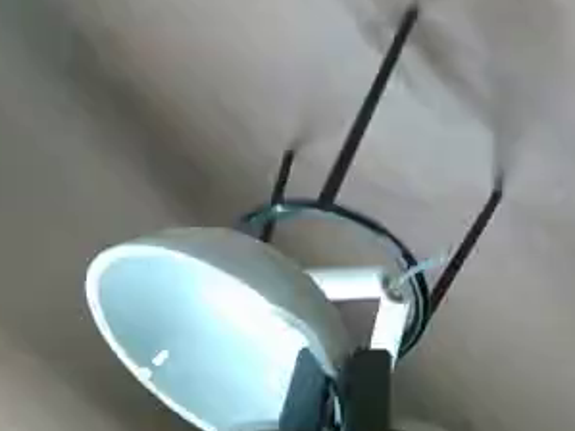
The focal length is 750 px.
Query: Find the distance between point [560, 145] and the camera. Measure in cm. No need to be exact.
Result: Approximately 35 cm.
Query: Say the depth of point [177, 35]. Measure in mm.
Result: It's roughly 389 mm from the lens.
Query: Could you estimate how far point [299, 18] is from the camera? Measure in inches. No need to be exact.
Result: Estimated at 14 in.
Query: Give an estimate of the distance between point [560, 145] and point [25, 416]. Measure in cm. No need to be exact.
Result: 50 cm
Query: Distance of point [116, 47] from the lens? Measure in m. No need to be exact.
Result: Maybe 0.41 m.
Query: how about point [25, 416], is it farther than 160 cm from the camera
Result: No
